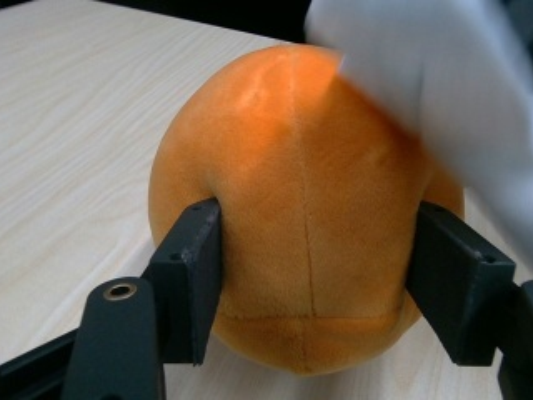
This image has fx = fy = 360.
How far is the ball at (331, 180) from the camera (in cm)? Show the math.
True size ≈ 5.9 cm
Edge pixels: (223, 287), (392, 122)
Apparent size = sqrt((392 - 223)^2 + (287 - 122)^2) = 236 px
Depth = focal length * true size / apparent size = 360 * 5.9 / 236 = 9.0 cm
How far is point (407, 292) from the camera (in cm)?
9.7
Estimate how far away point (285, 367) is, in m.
0.10
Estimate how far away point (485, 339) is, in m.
0.07
